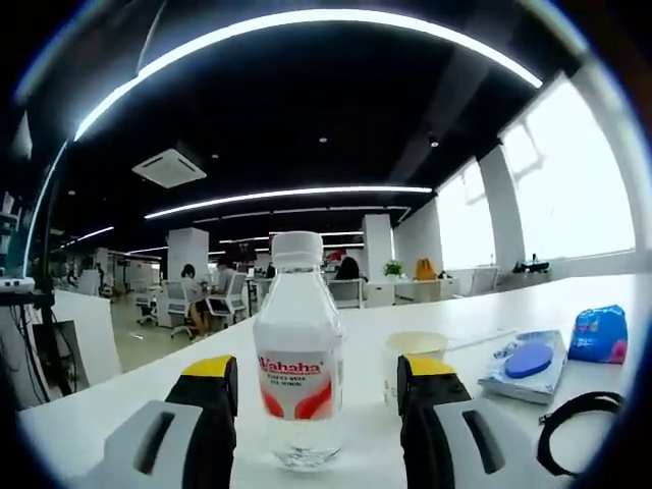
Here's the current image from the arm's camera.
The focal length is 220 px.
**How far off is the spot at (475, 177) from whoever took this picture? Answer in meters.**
~3.036 m

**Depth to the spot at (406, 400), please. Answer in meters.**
~0.073 m

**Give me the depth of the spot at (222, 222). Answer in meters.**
~5.528 m

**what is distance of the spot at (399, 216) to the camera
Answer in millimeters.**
~6115 mm

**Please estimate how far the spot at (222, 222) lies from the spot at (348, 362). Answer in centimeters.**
~603.8 cm

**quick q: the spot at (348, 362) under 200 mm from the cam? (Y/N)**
N

